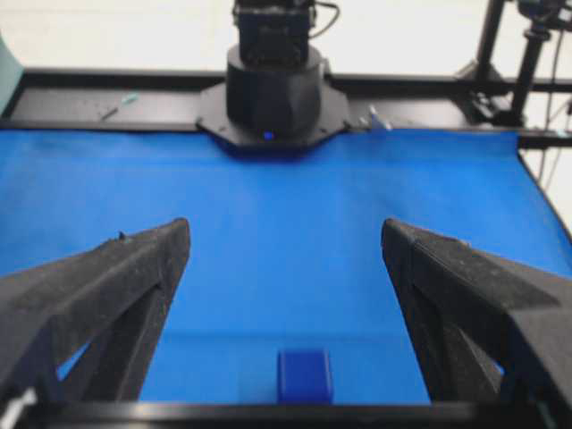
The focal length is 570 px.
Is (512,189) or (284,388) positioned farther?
(512,189)

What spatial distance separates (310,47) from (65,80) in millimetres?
386

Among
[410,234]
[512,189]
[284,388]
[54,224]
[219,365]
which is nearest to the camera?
[410,234]

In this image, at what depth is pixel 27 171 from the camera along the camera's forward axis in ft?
2.195

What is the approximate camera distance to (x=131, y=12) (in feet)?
9.096

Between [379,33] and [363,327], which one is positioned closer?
[363,327]

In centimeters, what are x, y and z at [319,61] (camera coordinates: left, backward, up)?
(-5.4, -70.0, 18.4)

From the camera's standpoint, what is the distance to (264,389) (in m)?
0.438

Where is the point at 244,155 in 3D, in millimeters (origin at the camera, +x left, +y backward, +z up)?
(38, -698, 67)

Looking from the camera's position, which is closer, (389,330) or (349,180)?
(389,330)

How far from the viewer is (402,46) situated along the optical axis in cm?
238.0

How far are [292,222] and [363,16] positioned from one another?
2292 millimetres

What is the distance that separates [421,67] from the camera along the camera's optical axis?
2.211m

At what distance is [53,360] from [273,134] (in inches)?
24.40

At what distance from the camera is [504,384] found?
0.293 feet

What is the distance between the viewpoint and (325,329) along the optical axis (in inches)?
19.32

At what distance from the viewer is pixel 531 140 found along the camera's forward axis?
731 mm

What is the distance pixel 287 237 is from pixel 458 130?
291mm

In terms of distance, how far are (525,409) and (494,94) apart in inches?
33.89

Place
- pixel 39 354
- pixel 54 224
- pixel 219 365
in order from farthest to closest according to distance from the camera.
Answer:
1. pixel 54 224
2. pixel 219 365
3. pixel 39 354

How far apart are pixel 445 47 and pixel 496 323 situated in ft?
8.137

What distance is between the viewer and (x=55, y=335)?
93 millimetres

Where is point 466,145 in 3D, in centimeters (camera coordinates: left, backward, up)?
(-23.7, -70.9, 8.2)
